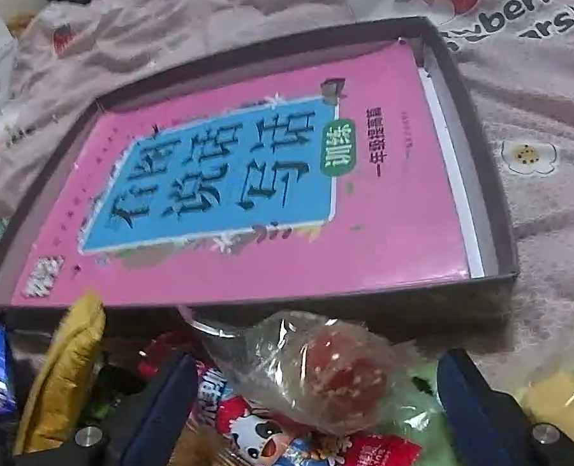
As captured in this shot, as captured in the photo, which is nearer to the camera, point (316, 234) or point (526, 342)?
point (526, 342)

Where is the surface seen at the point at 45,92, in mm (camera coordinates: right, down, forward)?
(-361, -210, 475)

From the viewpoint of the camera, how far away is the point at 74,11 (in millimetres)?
587

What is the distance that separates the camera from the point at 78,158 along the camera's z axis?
306 mm

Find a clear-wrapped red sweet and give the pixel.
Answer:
[344,379]

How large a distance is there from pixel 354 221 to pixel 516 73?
0.154 meters

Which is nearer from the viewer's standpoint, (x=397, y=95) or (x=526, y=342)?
(x=526, y=342)

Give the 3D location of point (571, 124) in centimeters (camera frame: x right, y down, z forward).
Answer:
(15.9, -6.5, 17.4)

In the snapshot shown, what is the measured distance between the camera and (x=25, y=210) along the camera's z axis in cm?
25.2

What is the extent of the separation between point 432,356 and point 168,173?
0.198 meters

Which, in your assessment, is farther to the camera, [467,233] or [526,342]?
[467,233]

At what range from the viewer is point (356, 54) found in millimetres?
273

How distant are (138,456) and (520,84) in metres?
0.260

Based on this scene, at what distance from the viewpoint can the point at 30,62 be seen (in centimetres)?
57.3

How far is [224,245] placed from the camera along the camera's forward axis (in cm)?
19.3

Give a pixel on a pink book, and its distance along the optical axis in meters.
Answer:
(261, 174), 0.219 meters

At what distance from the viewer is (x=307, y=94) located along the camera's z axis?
10.34 inches

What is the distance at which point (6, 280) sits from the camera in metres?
0.224

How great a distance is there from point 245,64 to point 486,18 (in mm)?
201
